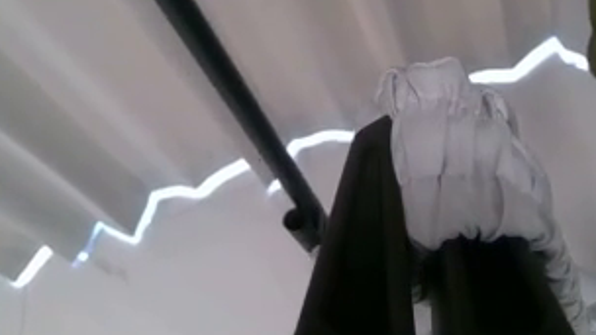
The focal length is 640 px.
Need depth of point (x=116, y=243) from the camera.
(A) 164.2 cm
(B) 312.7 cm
A
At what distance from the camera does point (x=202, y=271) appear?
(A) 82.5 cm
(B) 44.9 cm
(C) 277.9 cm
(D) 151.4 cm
D
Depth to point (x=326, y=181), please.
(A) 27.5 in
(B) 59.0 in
B
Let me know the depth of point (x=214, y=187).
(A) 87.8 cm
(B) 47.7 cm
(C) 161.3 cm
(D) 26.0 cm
C
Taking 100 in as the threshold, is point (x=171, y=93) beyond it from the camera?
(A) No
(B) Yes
A
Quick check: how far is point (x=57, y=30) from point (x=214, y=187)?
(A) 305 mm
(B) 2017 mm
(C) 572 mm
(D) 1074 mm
C
